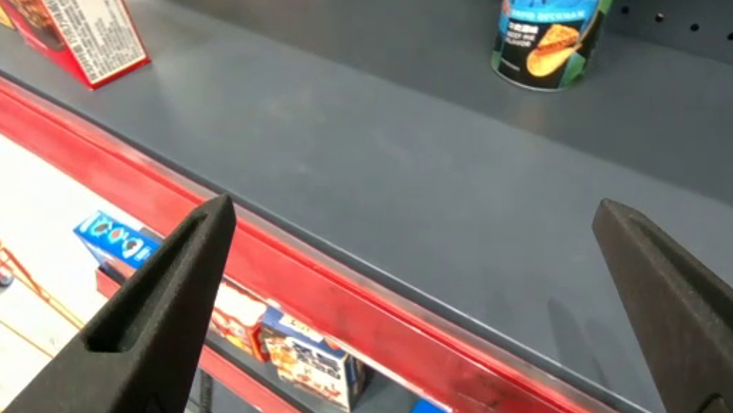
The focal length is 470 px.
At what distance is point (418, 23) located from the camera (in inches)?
15.19

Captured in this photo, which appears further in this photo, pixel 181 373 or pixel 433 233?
pixel 433 233

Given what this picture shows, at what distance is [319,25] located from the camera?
1.277ft

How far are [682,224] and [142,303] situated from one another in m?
0.278

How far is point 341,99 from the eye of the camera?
327mm

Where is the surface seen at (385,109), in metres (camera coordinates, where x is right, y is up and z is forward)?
(0.014, 0.065, 0.320)

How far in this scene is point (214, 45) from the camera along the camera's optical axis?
37.5cm

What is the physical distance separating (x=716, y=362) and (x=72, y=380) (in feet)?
0.336

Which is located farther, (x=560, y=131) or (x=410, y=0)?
(x=410, y=0)

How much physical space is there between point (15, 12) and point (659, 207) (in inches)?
17.15

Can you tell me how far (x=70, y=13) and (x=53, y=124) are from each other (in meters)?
0.075

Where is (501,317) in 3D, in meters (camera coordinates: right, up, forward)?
(0.065, -0.053, 0.221)

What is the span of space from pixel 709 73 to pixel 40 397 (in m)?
0.435

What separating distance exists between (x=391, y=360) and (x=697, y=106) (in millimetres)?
280

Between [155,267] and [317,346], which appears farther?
[317,346]

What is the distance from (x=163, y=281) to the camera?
94mm

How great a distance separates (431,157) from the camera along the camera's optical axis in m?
0.292

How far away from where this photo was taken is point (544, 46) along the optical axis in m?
0.310

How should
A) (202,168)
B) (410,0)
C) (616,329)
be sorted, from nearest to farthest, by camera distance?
(616,329) < (202,168) < (410,0)

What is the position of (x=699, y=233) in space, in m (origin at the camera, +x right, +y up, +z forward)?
(0.187, -0.015, 0.254)

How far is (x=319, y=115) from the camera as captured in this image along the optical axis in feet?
1.042

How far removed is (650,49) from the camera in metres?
0.367

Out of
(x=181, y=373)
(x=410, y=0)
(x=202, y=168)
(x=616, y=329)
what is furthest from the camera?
(x=410, y=0)
